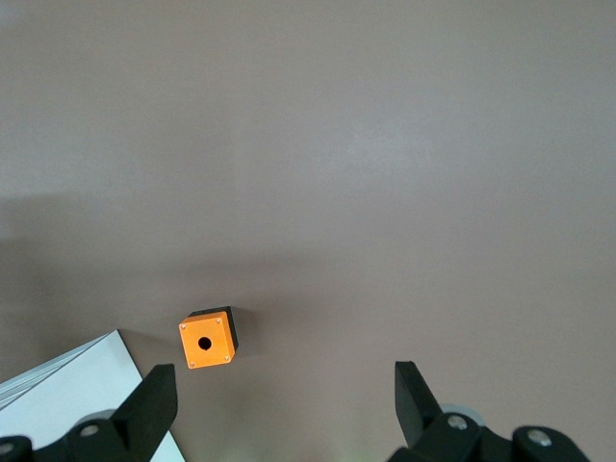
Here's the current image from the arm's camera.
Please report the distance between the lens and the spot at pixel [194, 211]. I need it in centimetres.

64 centimetres

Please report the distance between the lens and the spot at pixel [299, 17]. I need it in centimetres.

60 centimetres

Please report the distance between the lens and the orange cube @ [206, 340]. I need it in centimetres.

61 centimetres

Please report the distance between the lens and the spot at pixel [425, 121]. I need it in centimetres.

62 centimetres

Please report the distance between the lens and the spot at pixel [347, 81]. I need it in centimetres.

61 centimetres

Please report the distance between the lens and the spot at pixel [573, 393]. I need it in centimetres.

66 centimetres

